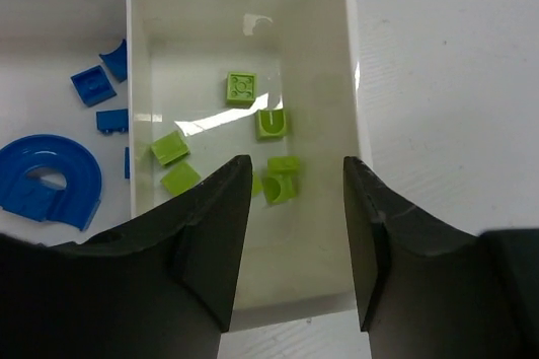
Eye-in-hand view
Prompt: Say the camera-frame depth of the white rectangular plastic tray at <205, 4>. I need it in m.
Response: The white rectangular plastic tray at <205, 4> has a depth from the camera of 0.187 m.

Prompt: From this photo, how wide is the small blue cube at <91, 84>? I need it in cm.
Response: The real width of the small blue cube at <91, 84> is roughly 1.6 cm.

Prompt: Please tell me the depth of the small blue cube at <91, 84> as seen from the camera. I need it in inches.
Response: The small blue cube at <91, 84> has a depth from the camera of 8.1 in.

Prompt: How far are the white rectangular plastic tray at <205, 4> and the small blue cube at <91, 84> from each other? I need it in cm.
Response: Taking depth into account, the white rectangular plastic tray at <205, 4> and the small blue cube at <91, 84> are 7.7 cm apart.

